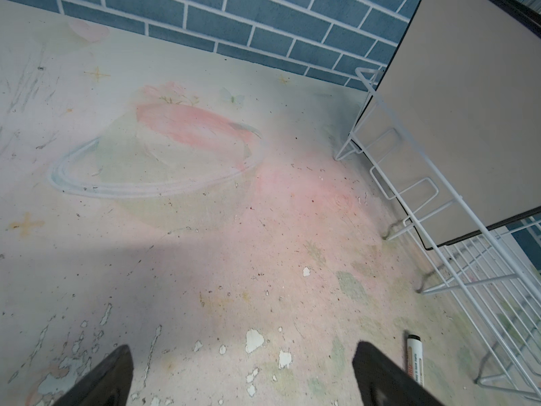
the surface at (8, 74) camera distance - 24 cm.
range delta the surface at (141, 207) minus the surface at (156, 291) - 3 cm.
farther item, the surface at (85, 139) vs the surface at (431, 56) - The surface at (431, 56).
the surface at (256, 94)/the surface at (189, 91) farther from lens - The surface at (256, 94).
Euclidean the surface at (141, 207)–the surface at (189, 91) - 21 cm.
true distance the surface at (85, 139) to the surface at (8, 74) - 12 cm.
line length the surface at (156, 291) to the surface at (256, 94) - 35 cm.
